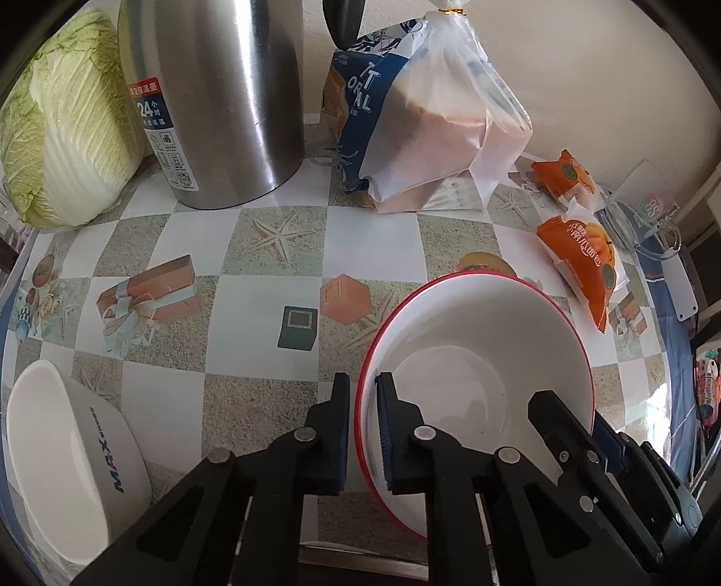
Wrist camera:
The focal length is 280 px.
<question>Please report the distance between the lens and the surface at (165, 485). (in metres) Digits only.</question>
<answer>0.11</answer>
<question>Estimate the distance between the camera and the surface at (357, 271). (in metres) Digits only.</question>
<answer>0.17</answer>
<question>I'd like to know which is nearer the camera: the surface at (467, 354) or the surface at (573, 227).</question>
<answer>surface at (467, 354)</answer>
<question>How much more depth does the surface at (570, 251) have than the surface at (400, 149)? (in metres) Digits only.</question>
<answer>0.05</answer>
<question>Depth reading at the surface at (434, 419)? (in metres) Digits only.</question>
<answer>0.14</answer>
